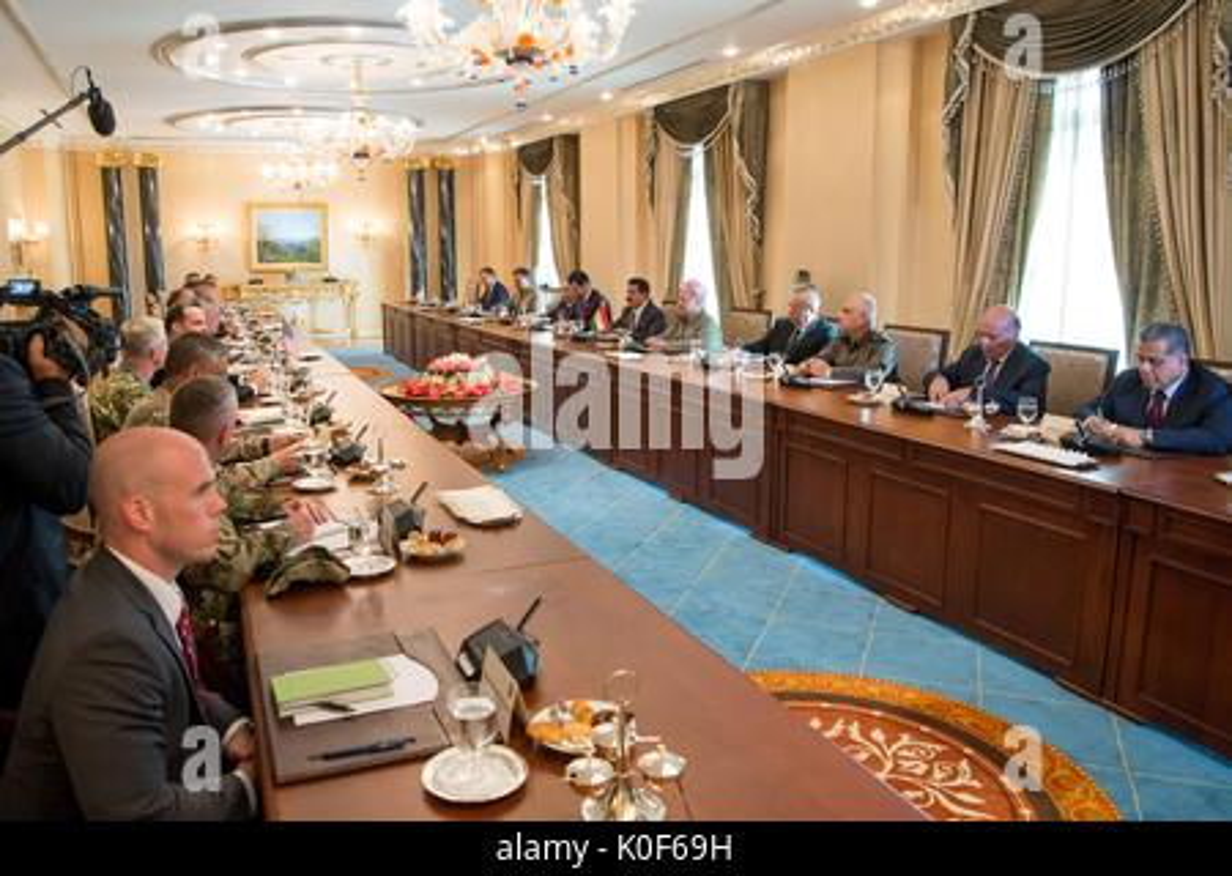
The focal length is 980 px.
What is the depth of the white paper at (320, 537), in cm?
279.5
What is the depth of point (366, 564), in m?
2.56
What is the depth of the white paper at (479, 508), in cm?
310.0
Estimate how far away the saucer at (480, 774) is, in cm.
158.1
